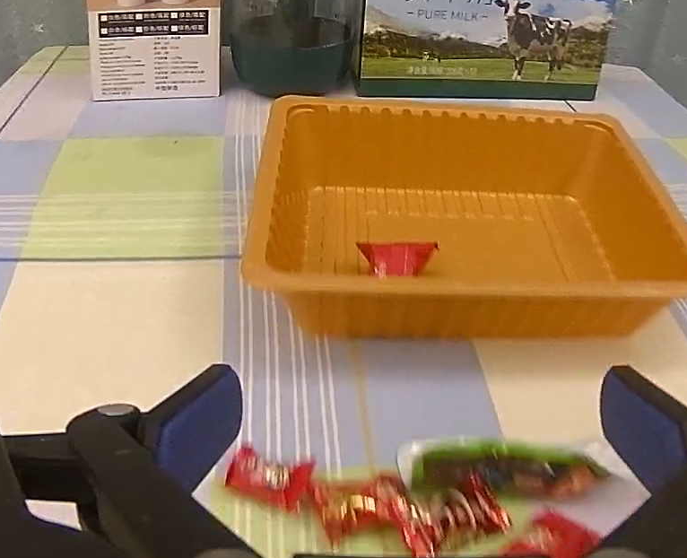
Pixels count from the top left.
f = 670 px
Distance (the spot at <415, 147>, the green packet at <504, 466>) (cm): 27.9
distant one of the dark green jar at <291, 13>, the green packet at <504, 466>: dark green jar
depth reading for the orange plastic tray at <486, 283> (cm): 34.5
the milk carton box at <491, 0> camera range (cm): 62.3
